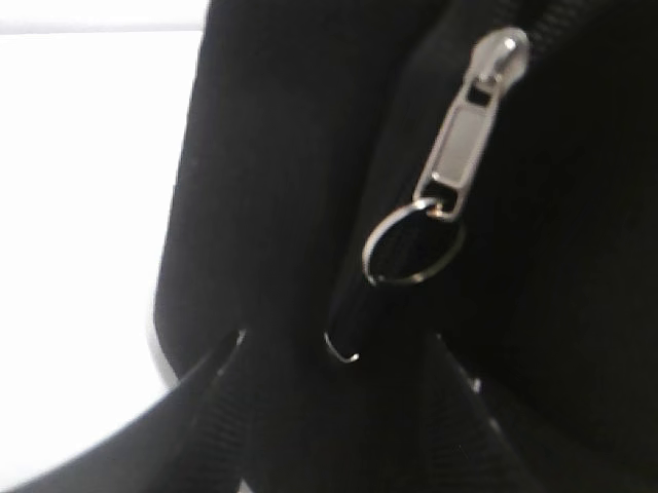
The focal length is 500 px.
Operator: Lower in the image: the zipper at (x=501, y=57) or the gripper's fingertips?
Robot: the gripper's fingertips
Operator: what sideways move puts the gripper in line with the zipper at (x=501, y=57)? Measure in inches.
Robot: 1.0 to the right
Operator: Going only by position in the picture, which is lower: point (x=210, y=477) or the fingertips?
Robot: point (x=210, y=477)
